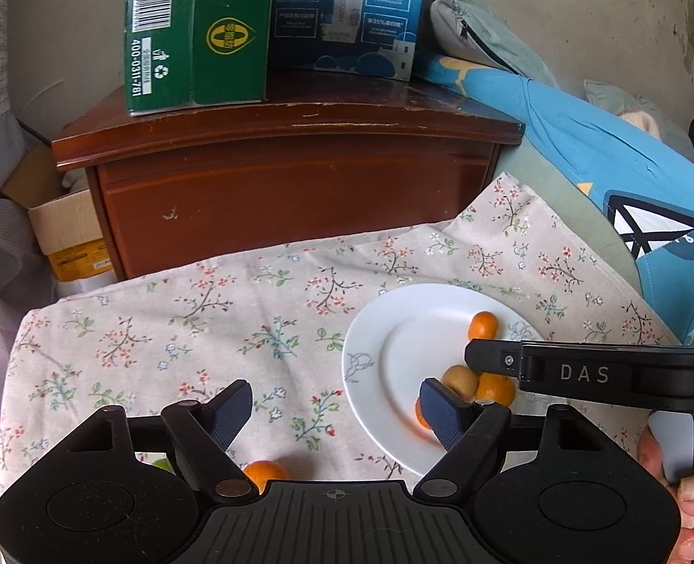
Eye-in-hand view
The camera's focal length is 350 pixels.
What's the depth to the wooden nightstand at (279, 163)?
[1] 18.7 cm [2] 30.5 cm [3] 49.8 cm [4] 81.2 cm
2

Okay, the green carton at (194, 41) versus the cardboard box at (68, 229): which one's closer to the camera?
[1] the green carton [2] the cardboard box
1

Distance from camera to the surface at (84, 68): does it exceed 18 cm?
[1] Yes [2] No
1

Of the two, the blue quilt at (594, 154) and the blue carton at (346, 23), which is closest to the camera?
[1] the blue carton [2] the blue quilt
2

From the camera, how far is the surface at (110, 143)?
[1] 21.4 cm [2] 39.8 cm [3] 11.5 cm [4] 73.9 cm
1

